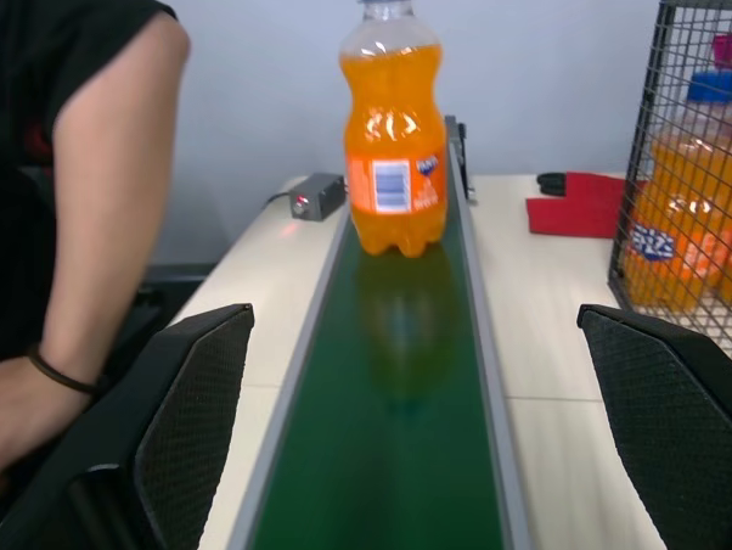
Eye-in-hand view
Query: Could you check which is nearer to the camera, the spot at pixel column 589, row 240 or the spot at pixel column 235, row 526? Reply in plain English.
Result: The spot at pixel column 235, row 526, I think.
Query: Give the pixel coordinates of a bottle.
Result: column 394, row 132
Query: need distance the spot at pixel column 147, row 532 to the spot at pixel column 255, row 234
Reply in plain English.
Result: I get 50 centimeters.
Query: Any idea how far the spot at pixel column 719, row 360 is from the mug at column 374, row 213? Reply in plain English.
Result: This image doesn't seem to have a mug in it.
